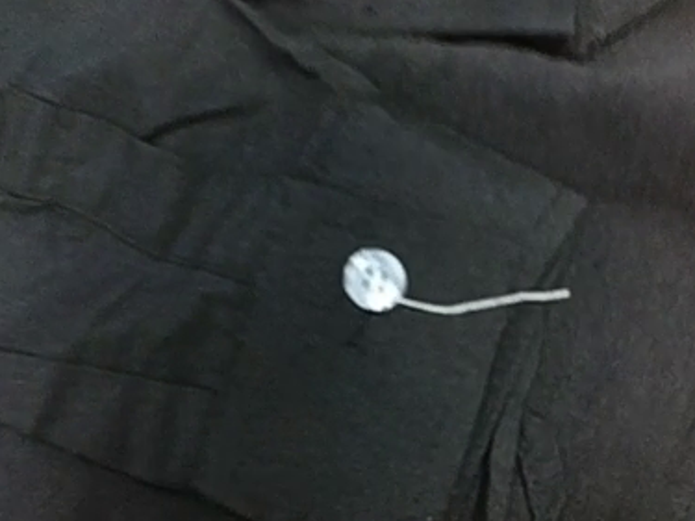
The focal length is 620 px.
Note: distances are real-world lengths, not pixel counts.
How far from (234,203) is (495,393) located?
6.9 centimetres

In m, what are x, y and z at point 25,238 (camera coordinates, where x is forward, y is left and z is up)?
(0.149, 0.084, 0.007)

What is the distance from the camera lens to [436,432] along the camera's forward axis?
11.3 cm

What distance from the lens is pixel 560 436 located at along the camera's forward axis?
11.2 cm

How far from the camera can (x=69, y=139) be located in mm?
156

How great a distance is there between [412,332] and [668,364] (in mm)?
53

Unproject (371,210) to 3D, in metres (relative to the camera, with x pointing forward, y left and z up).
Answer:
(0.127, -0.005, 0.010)

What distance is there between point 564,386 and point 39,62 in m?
0.174

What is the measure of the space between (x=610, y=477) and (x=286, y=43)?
0.407 feet

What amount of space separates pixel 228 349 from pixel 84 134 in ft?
0.246

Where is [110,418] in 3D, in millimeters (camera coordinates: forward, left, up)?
(127, 53, -33)

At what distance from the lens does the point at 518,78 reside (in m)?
0.132

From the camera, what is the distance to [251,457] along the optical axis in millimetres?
119

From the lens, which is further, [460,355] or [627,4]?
[627,4]

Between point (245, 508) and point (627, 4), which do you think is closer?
point (245, 508)

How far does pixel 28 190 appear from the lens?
15.4 cm

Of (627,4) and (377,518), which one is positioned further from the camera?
(627,4)

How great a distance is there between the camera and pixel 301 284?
0.127 meters

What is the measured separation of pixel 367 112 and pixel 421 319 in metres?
0.049

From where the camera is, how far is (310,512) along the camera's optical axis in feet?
0.371

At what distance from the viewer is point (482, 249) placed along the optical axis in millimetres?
120
